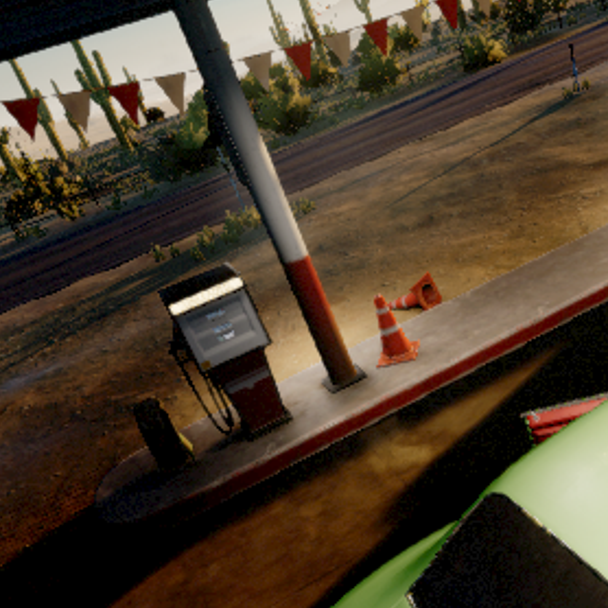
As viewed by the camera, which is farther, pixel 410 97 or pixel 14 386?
pixel 410 97

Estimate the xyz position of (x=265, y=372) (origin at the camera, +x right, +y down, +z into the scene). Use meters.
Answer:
(-0.32, 0.67, 6.74)

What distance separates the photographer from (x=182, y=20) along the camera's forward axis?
6188mm

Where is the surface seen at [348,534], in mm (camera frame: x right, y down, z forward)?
(347, 1764, 5226)

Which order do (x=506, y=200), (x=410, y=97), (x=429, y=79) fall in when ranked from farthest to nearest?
(x=429, y=79)
(x=410, y=97)
(x=506, y=200)

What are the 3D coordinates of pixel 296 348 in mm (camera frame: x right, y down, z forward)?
(-51, 592, 9049)

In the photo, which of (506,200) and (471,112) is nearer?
(506,200)

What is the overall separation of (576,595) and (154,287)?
41.2 ft

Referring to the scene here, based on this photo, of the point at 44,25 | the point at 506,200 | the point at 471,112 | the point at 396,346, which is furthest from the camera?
the point at 471,112

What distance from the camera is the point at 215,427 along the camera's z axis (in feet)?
24.4

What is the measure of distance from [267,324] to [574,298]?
14.8 ft

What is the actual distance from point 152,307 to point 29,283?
6.91 m

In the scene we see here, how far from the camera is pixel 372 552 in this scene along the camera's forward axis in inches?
194

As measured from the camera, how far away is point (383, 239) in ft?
39.0

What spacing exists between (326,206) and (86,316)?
5.13 metres

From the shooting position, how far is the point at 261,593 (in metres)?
5.02

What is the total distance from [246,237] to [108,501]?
29.7 ft

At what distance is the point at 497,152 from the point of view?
14.4 meters

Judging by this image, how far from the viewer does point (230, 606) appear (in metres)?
5.03

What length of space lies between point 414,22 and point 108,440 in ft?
20.5

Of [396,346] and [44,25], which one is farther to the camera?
[44,25]

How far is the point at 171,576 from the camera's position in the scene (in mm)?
5672

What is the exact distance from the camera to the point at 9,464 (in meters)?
9.08
